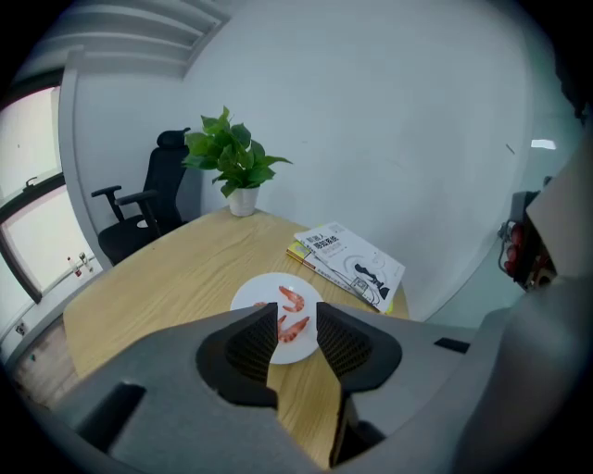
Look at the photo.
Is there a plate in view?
Yes
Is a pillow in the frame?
No
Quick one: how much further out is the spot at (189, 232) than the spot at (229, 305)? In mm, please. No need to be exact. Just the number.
118
